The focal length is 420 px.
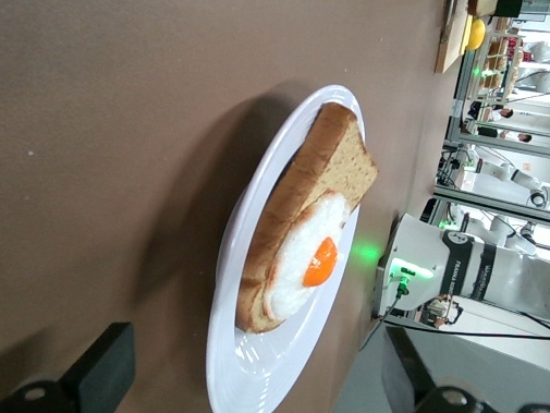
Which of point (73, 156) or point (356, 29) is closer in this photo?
point (73, 156)

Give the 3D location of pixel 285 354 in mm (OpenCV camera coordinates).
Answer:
(8, 107, 310)

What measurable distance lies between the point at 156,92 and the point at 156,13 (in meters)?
0.029

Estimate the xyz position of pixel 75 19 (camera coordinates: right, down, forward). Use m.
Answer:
(-0.061, -0.057, 0.127)

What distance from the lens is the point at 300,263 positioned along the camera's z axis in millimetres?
246

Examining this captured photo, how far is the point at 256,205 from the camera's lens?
0.193 meters

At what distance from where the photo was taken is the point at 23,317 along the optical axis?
5.48 inches

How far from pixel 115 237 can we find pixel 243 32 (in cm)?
11.6

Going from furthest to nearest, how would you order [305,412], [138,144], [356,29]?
[305,412], [356,29], [138,144]

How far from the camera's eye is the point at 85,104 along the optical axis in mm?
138

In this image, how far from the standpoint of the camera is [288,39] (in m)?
0.250

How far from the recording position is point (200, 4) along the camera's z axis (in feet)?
0.572

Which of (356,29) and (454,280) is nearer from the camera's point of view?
(356,29)

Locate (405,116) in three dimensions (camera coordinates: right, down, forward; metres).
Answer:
(0.208, -0.144, 0.660)

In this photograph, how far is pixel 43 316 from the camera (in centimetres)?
14.6

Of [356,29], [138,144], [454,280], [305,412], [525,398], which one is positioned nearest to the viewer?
[138,144]

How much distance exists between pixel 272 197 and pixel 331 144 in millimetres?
43

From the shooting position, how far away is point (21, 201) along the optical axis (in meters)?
0.127

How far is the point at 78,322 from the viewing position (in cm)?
16.1

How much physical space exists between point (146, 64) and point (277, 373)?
223mm

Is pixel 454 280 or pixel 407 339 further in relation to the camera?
pixel 454 280

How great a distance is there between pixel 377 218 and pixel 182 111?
515 mm

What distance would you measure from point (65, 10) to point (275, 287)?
0.168 m
